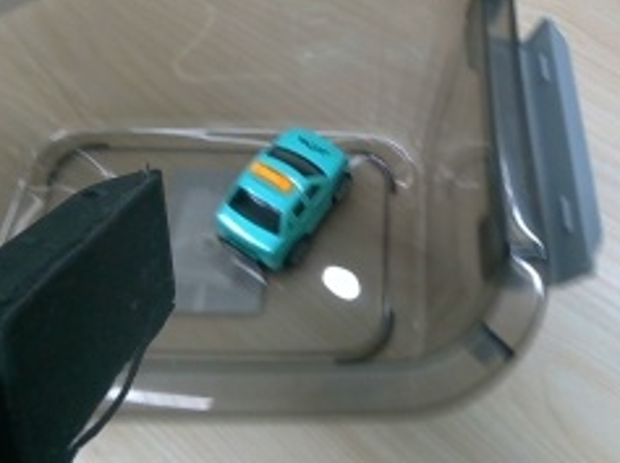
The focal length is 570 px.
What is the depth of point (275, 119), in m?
0.29
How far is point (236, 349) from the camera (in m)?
0.24
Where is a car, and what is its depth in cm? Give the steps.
Position in the image: (281, 197)
Endpoints: (245, 251), (322, 136)
Span in the image = √((322 − 245)² + (251 − 136)²) = 138 px
Real span ≈ 6.5 cm
Distance = focal length × real span ÷ span in the image = 570 × 6.5 ÷ 138 = 26.8 cm
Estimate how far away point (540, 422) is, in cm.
23.4
